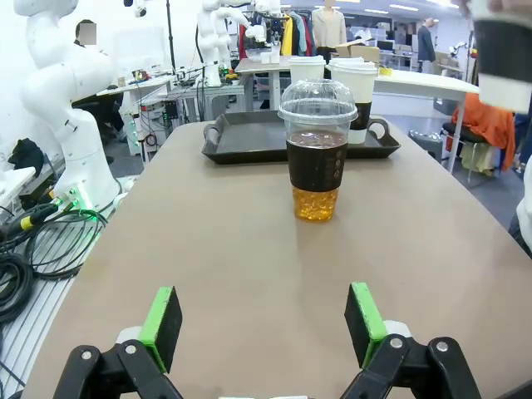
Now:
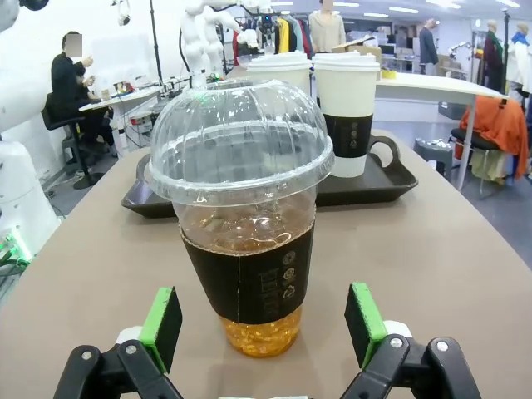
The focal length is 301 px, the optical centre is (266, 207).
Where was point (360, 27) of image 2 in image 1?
[360, 22]
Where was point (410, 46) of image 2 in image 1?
[409, 43]
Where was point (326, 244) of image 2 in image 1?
[343, 177]
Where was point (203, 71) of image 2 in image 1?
[215, 62]
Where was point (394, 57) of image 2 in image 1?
[393, 53]
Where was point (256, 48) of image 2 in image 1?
[263, 42]
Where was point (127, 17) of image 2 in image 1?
[144, 9]
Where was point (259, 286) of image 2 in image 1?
[325, 166]
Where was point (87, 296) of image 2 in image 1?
[191, 205]
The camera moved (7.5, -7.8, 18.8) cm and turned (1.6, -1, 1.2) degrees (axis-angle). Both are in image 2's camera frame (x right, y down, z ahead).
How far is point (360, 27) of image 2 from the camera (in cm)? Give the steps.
Same point in image 1: (360, 22)
Lens distortion: too large to triangulate
Depth by eye: about 499.6 cm
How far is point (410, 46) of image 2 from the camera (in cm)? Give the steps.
Same point in image 1: (409, 43)
Lens distortion: too large to triangulate
Depth by eye: about 508.2 cm
